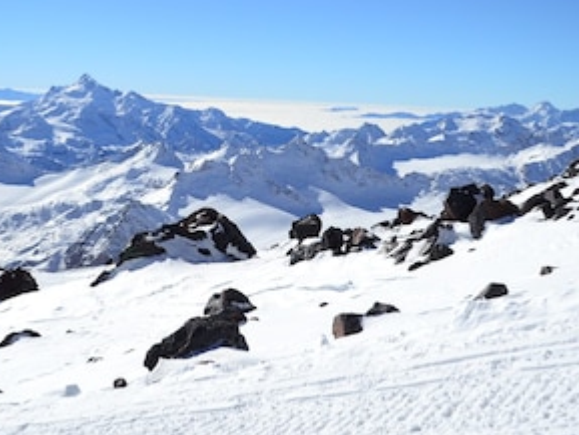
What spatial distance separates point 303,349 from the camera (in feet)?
46.2

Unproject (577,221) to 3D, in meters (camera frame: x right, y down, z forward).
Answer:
(9.13, 0.06, 21.60)

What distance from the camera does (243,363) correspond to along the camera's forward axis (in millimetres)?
13588

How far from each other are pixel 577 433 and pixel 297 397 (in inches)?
170

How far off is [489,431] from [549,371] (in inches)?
73.8

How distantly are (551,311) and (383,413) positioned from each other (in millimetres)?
4518

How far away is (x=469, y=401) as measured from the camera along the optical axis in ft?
31.2

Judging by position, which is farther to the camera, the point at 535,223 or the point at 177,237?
the point at 177,237

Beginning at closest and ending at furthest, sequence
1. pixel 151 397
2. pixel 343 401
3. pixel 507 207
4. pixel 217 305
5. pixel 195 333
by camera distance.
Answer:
pixel 343 401, pixel 151 397, pixel 195 333, pixel 217 305, pixel 507 207

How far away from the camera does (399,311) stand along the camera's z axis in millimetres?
15846

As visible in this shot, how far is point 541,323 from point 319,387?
13.4ft

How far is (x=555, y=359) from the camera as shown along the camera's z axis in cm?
1022

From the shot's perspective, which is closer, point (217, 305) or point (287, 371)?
point (287, 371)

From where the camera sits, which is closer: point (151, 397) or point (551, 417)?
point (551, 417)

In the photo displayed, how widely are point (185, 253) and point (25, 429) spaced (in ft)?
73.0

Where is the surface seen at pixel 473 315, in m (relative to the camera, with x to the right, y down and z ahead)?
(3.49, 1.84, 13.05)

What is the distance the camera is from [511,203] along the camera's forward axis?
1043 inches

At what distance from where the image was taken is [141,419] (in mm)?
11119

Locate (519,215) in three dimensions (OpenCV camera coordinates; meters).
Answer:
(8.77, -0.15, 25.84)

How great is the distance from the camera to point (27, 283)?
33.8 m

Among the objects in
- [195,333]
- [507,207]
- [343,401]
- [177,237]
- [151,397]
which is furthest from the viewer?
[177,237]

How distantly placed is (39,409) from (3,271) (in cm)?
2354

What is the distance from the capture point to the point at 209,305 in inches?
809
